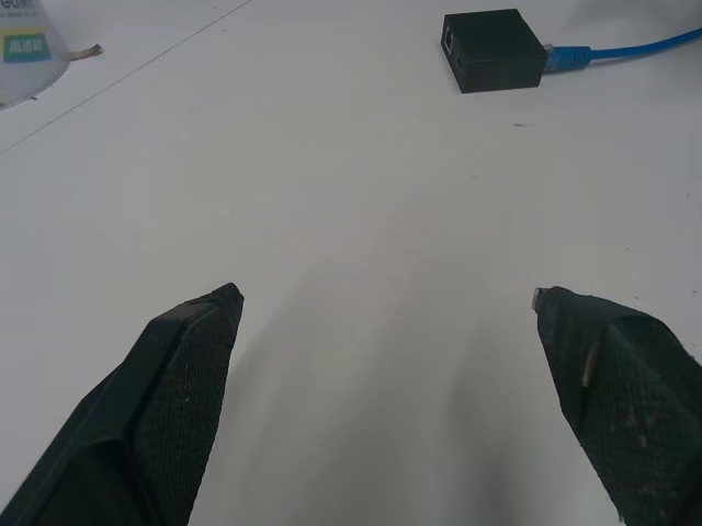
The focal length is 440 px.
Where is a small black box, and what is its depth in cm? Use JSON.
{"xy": [494, 52], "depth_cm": 22.9}
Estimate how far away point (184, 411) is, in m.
0.070
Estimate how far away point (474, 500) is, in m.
0.119
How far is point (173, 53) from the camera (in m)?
0.289
